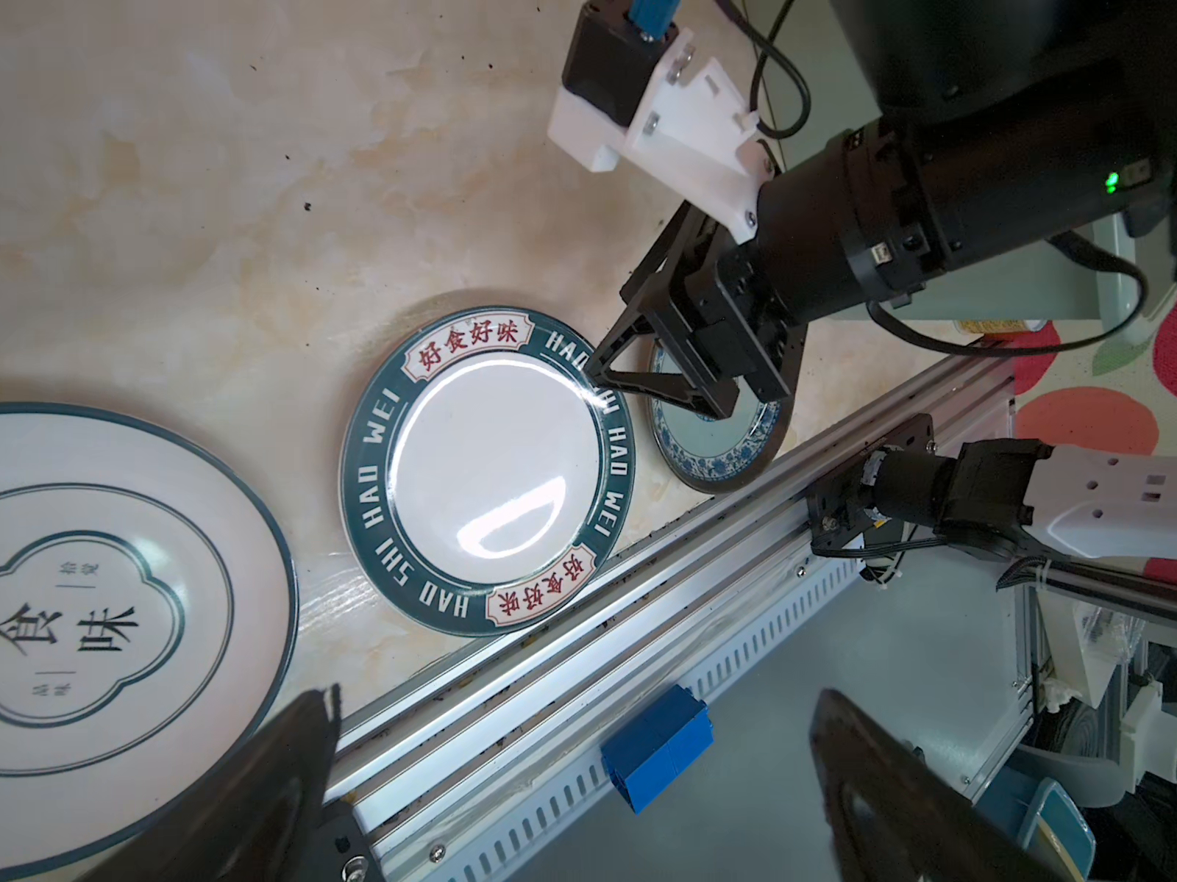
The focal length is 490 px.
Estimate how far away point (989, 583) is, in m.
0.655
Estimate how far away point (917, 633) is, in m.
0.577
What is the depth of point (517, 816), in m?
0.339
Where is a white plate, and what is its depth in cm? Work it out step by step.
Position in the image: (491, 448)
Edge pixels: (406, 342), (565, 600)
Span in the image = √((565 - 406)² + (600 - 342)²) = 303 px
True span ≈ 18.8 cm
Distance = focal length · true span / span in the image = 490 · 18.8 / 303 = 30.4 cm
